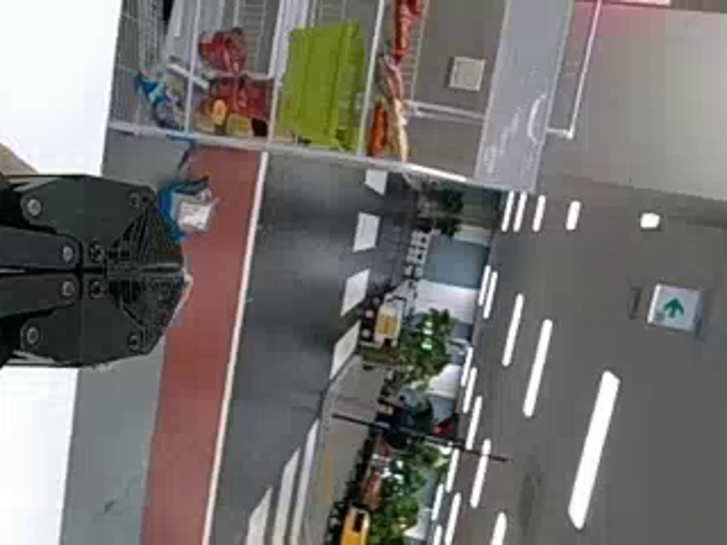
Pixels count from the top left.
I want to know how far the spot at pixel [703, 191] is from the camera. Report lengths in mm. 1885 mm
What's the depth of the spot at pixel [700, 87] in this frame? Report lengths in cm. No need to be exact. 186 cm
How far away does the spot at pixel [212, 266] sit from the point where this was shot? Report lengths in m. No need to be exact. 2.73 m
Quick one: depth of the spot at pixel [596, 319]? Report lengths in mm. 4603 mm
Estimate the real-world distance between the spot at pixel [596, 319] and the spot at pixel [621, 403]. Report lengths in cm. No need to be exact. 110 cm
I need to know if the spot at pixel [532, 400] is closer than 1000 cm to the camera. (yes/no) yes
